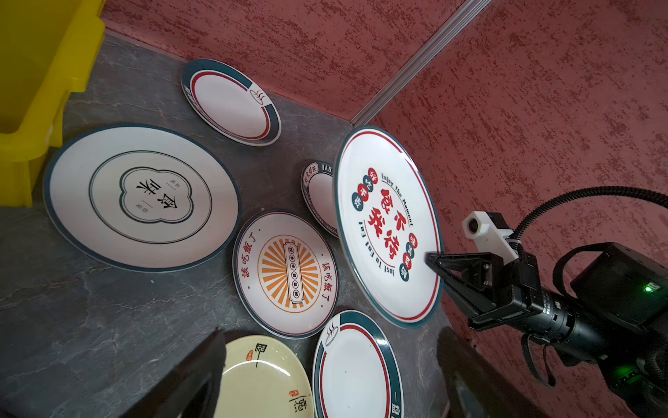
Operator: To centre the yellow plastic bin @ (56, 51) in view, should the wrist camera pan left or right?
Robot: left
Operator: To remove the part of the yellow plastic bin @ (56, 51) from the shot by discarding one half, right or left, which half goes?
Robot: left
